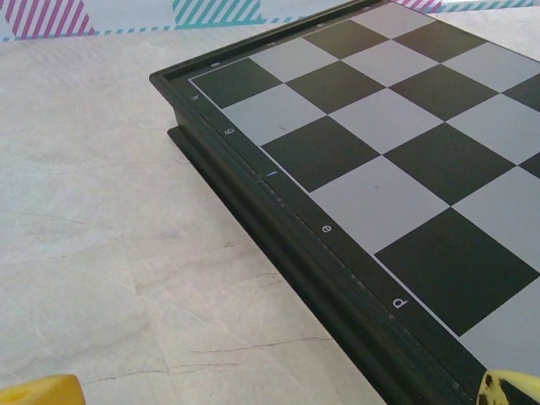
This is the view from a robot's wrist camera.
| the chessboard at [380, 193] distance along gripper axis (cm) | 9 |
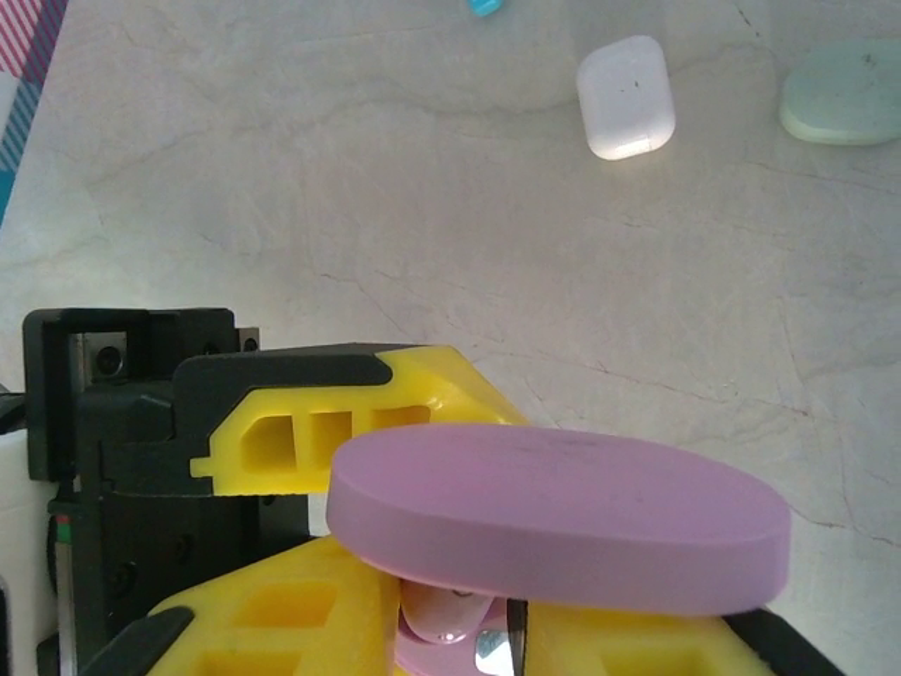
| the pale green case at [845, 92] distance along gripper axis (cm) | 20 |
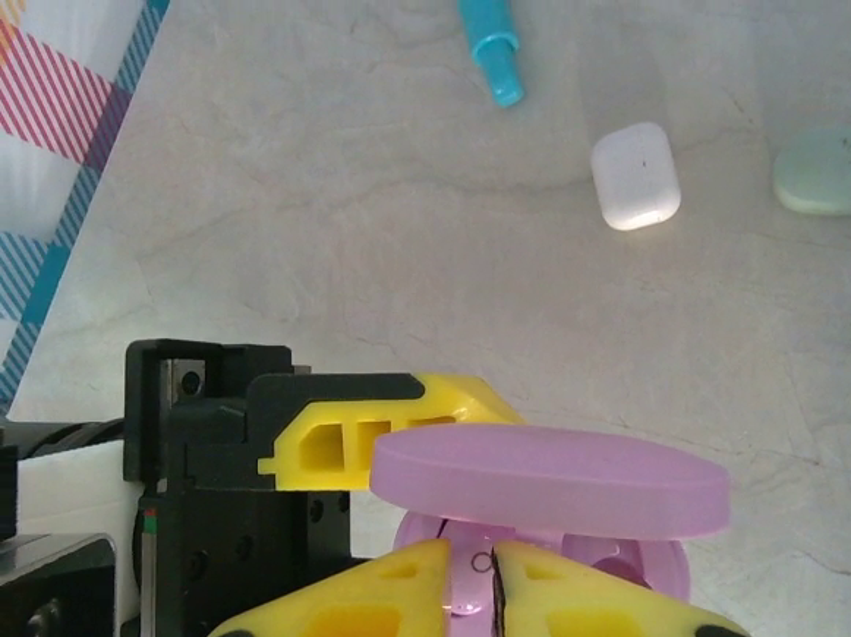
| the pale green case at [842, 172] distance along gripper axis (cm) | 22 |
